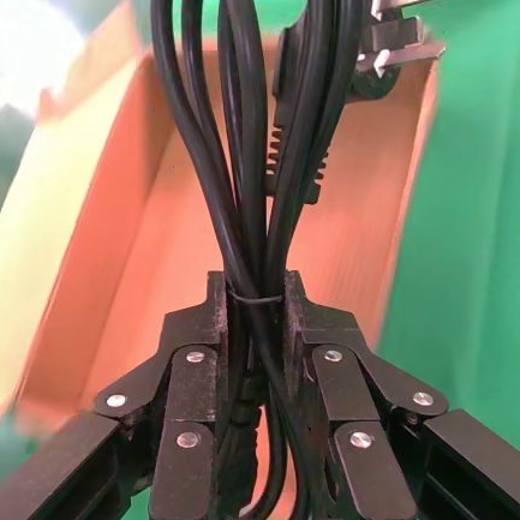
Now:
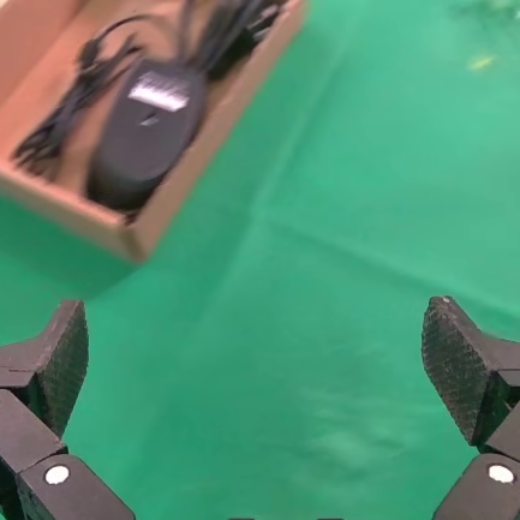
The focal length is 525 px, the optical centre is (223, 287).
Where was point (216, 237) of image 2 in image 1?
hidden
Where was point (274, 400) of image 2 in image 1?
out of view
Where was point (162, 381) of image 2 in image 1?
out of view
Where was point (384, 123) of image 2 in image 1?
out of view
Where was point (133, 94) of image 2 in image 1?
hidden
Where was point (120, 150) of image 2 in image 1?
hidden
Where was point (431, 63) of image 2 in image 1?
out of view
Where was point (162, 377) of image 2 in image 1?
out of view
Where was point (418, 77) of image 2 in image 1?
out of view
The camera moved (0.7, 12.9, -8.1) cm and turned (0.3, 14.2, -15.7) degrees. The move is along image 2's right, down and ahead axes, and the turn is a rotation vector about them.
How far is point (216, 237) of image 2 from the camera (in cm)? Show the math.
In image 1: hidden, so can't triangulate
Depth ≈ 34.7 cm
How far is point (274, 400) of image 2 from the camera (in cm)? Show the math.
In image 1: out of view, so can't triangulate
Depth ≈ 30.4 cm
